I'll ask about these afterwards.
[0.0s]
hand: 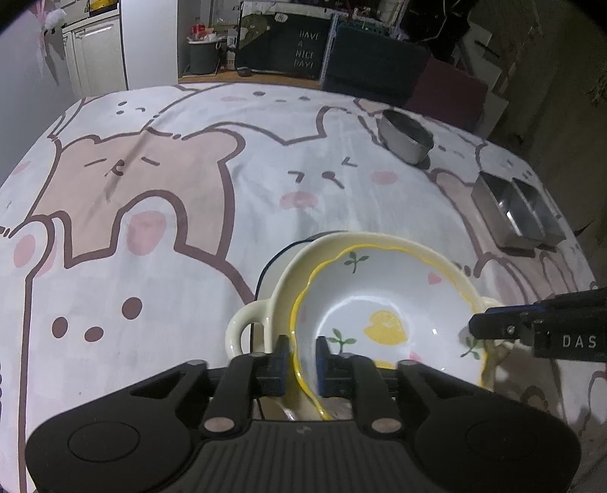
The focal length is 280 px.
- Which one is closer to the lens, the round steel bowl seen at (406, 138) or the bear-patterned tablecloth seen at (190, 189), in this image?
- The bear-patterned tablecloth
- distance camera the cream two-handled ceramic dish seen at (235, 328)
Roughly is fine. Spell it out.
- Fifteen centimetres
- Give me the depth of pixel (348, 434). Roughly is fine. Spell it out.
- Six centimetres
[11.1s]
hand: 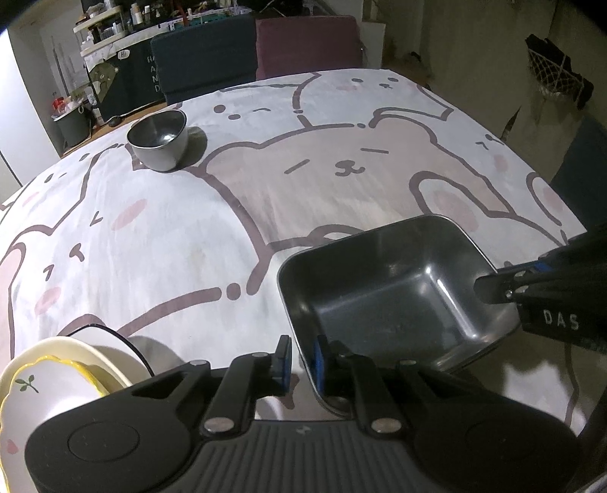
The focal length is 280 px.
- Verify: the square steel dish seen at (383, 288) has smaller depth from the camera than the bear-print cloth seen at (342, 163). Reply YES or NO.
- YES
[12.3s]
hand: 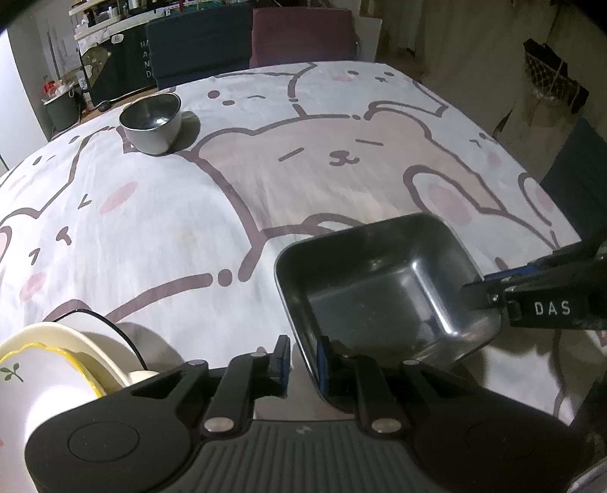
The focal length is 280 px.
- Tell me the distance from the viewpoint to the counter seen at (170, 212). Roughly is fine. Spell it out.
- Twenty-five centimetres
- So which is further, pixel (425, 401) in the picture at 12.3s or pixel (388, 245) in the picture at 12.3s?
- Pixel (388, 245) in the picture at 12.3s
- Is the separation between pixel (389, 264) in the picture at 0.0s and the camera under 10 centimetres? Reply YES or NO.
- NO
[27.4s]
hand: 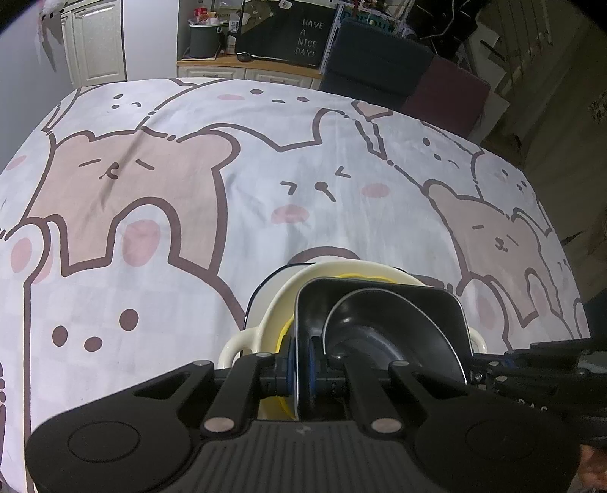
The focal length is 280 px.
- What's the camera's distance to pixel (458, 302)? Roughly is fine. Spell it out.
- Twenty centimetres
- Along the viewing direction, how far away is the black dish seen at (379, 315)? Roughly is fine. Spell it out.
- Nineteen centimetres
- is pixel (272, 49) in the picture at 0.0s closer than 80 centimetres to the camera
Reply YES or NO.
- NO
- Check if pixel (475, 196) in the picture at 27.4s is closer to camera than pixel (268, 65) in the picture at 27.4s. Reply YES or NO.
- YES
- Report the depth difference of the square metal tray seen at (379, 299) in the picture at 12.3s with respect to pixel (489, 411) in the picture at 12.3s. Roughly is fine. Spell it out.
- Fifteen centimetres
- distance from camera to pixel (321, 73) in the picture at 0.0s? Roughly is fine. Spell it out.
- One hundred sixty-six centimetres
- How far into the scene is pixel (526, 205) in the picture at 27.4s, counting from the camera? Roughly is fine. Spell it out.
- Fifty-two centimetres
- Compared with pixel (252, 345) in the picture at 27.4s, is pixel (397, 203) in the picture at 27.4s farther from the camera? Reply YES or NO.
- YES
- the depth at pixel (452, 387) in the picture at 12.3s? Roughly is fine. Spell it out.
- Eight centimetres
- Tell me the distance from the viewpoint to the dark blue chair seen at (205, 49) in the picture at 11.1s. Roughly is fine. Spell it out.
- Seventy-four centimetres
